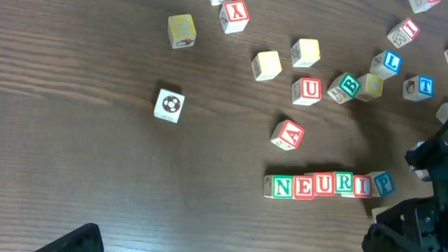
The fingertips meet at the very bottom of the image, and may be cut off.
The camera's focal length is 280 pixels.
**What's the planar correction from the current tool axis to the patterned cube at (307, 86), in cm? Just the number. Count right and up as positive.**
10.8, -2.8

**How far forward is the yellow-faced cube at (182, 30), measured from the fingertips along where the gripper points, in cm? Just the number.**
31.0

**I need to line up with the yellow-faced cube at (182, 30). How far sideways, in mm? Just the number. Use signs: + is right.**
-62

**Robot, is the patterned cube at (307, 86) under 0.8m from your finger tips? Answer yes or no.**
Yes.

